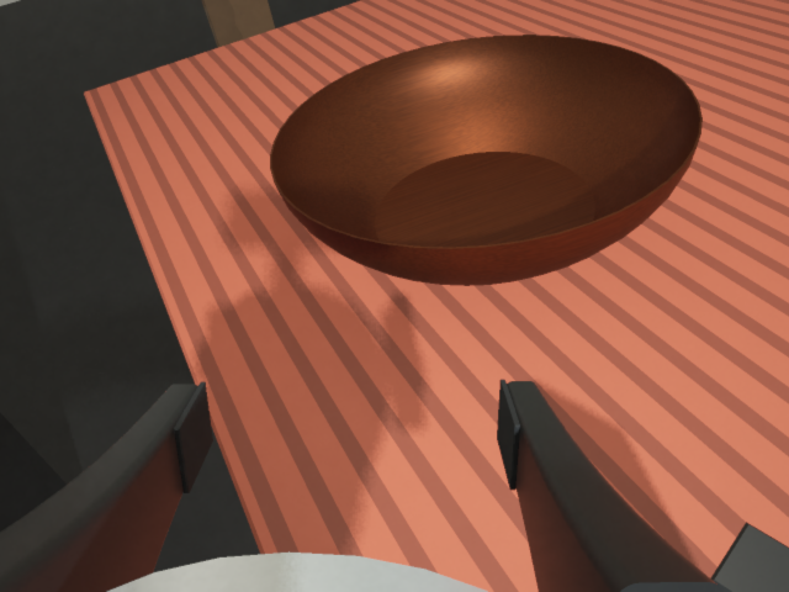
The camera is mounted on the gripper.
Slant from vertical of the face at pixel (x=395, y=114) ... 40°
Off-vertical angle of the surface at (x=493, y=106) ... 45°
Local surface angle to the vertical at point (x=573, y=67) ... 24°
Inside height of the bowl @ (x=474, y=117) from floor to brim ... 0.067 m
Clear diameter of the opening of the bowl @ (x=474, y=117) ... 0.252 m
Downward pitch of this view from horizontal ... 41°
